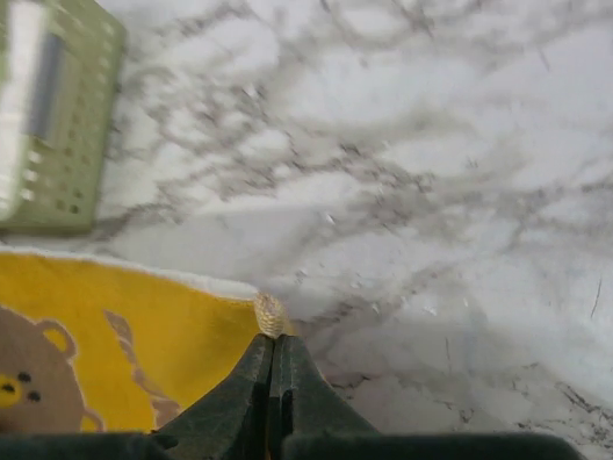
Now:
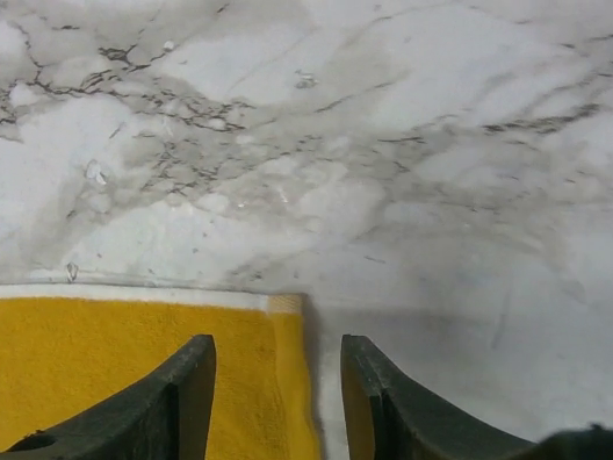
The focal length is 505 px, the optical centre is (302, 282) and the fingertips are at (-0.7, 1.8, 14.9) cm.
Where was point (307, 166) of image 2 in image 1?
[470, 210]
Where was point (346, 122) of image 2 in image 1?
[494, 186]
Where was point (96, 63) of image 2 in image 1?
[336, 153]
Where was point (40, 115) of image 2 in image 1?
[292, 182]
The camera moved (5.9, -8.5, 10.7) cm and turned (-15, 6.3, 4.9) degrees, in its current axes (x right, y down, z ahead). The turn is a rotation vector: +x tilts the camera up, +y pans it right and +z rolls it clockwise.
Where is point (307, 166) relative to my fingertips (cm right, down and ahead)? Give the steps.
In image 1: (470, 210)
Lens distortion: small
With the camera's turn undone = (470, 210) rotated by (15, -6.3, -4.9) degrees = (408, 58)
Disparity in y = 58 − 166 = -108 px
Pixels from centre = 58 − 282 = -224 px
Depth = (focal length × move down − pixels from centre × move ahead) ÷ disparity = (505 × (-8.5) − (-224) × 10.7) ÷ (-108) = (-4292.5 − (-2396.8)) ÷ (-108) = -1895.7 ÷ (-108) = 17.6 cm
Right of the camera = (x − centre x) × depth ÷ focal length = (307 − 302) × 17.6 ÷ 505 = 0.2 cm
Down from the camera = (y − centre y) × depth ÷ focal length = (166 − 282) × 17.6 ÷ 505 = -4.0 cm
Offset = (right, down, depth) − fingertips = (0.2, -4.0, 17.6) − (-0.7, 1.8, 14.9) = (0.9, -5.8, 2.7) cm
Is that point where the fingertips would close? no
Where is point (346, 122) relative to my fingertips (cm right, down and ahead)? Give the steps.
In image 1: (494, 186)
Lens distortion: small
With the camera's turn undone = (494, 186) rotated by (15, -6.3, -4.9) degrees = (432, 29)
Disparity in y = 29 − 122 = -93 px
Pixels from centre = 29 − 282 = -253 px
Depth = (focal length × move down − pixels from centre × move ahead) ÷ disparity = (505 × (-8.5) − (-253) × 10.7) ÷ (-93) = (-4292.5 − (-2707.1)) ÷ (-93) = -1585.4 ÷ (-93) = 17.0 cm
Right of the camera = (x − centre x) × depth ÷ focal length = (346 − 302) × 17.0 ÷ 505 = 1.5 cm
Down from the camera = (y − centre y) × depth ÷ focal length = (122 − 282) × 17.0 ÷ 505 = -5.4 cm
Offset = (right, down, depth) − fingertips = (1.5, -5.4, 17.0) − (-0.7, 1.8, 14.9) = (2.2, -7.2, 2.1) cm
Is that point where the fingertips would close? no
